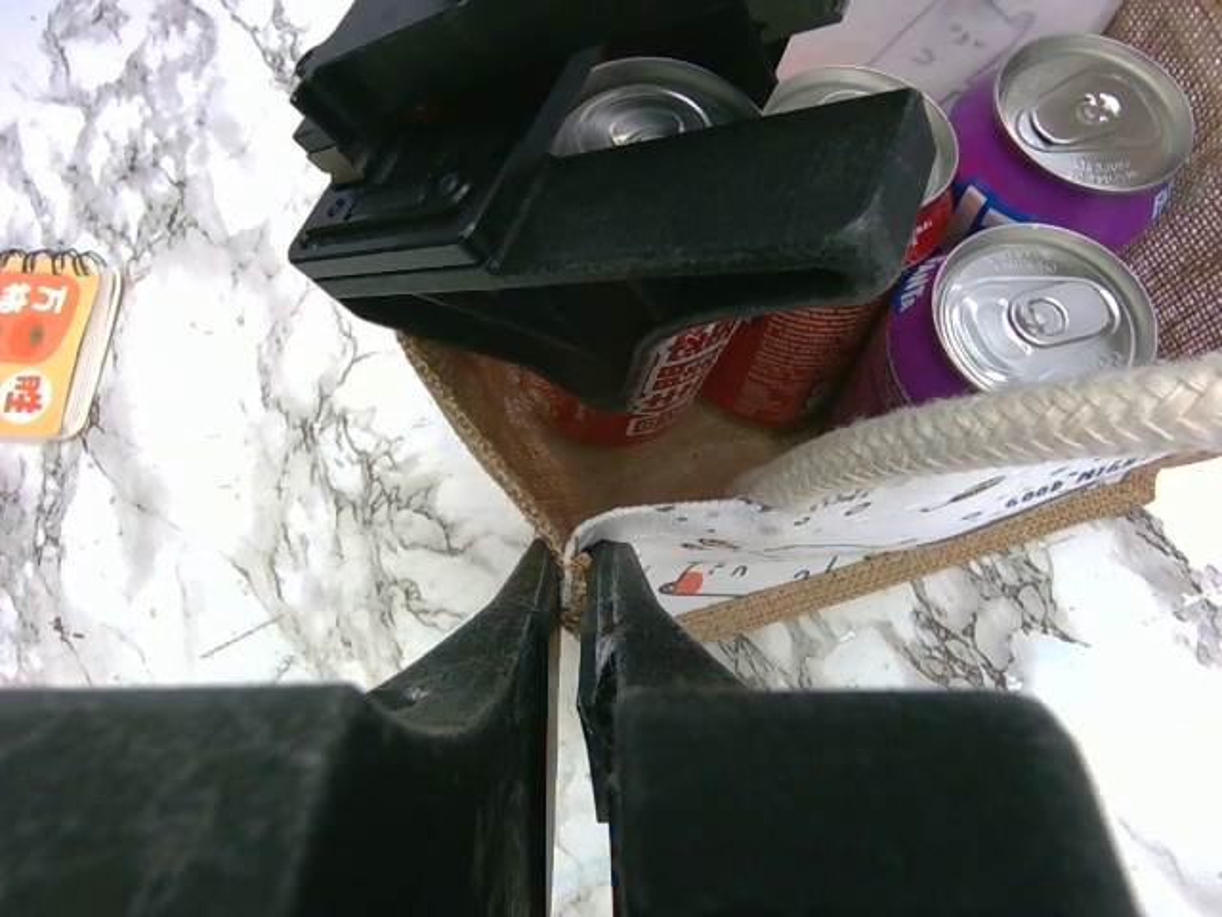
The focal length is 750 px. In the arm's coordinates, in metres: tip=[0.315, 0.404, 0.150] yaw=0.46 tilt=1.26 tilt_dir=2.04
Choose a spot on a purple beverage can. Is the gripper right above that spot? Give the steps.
Purple beverage can: at (1028, 304)
Spot straight below the gripper: (602, 647)
Gap right in the image ≈ 0.108 m
Gap up in the image ≈ 0.063 m
Image right, in the arm's axes = (cos(yaw), sin(yaw)) = (cos(0.46), sin(0.46)) = (0.896, 0.444)
Image up, in the arm's axes = (-sin(yaw), cos(yaw)) = (-0.444, 0.896)
Move = gap right × image right + gap up × image up = 0.108 × (0.896, 0.444) + 0.063 × (-0.444, 0.896) = (0.069, 0.104) m
Target = tip + move = (0.315, 0.404) + (0.069, 0.104) = (0.384, 0.508) m
Length of the move = √(0.069² + 0.104²) = 0.125 m
Lined up (within 0.02 m)? 0.125 ≥ 0.02, so no
